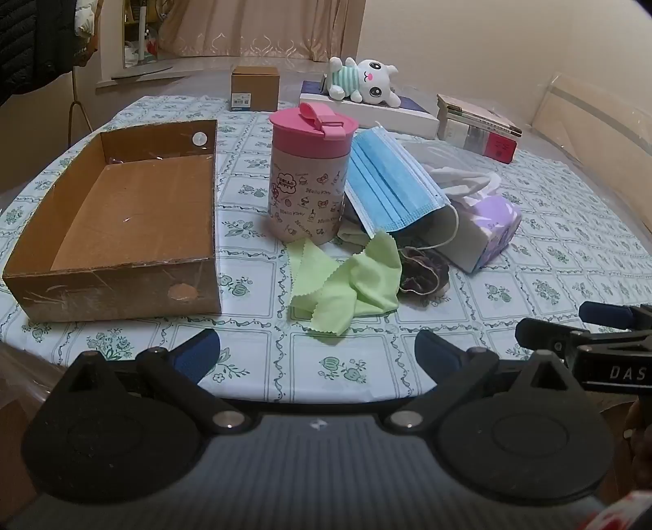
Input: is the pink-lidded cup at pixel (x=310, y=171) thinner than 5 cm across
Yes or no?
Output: no
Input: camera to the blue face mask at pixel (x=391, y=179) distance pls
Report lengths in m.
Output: That's 0.328 m.
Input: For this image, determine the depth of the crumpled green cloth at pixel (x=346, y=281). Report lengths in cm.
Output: 28.1 cm or so.
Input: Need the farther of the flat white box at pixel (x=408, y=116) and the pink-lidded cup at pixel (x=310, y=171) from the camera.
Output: The farther one is the flat white box.
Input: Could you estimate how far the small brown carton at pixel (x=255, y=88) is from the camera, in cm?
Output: Looks like 66.6 cm.
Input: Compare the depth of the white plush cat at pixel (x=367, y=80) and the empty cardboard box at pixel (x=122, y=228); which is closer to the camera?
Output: The empty cardboard box is closest.
